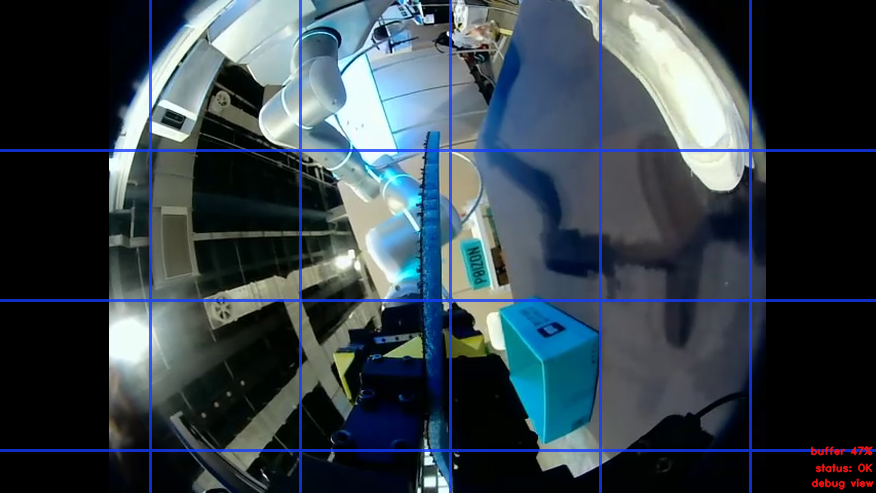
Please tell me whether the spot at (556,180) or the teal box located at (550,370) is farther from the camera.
The spot at (556,180) is farther.

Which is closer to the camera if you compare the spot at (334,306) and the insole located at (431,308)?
The insole located at (431,308), by the look of it.

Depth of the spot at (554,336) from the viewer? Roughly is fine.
Close to 0.39 m.

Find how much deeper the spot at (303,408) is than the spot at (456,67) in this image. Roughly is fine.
Looks like 1.08 m.

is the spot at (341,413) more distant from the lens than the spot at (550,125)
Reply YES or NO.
YES

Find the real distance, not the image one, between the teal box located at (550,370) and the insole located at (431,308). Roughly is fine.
It comes to 0.38 m.

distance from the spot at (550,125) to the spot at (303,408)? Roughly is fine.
About 5.34 m apart.

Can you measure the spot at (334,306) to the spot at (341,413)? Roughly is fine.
2.85 m or so.

